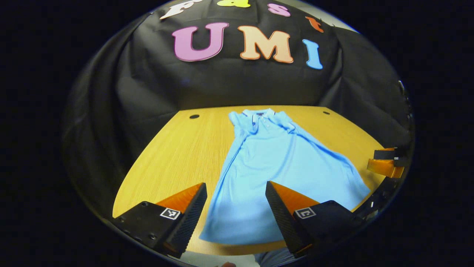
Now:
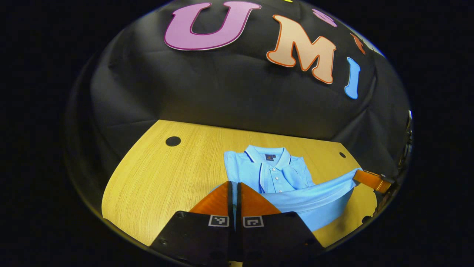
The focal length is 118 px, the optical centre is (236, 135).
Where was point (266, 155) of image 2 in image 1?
[257, 113]
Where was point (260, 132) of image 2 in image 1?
[252, 105]
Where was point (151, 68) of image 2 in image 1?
[171, 75]
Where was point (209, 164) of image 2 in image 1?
[221, 121]
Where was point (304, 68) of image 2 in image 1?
[267, 57]
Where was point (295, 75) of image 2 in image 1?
[263, 63]
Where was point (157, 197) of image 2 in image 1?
[190, 140]
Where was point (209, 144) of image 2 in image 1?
[219, 114]
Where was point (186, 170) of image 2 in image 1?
[207, 126]
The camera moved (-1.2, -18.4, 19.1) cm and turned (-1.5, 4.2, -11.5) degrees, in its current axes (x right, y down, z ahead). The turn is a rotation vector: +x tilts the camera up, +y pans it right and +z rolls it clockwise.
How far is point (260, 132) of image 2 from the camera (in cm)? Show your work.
Match in image 1: (252, 105)
Lens distortion: too large to triangulate
Estimated depth: about 48.2 cm
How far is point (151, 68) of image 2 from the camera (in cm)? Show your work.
Match in image 1: (171, 75)
Lens distortion: too large to triangulate
Estimated depth: about 25.2 cm
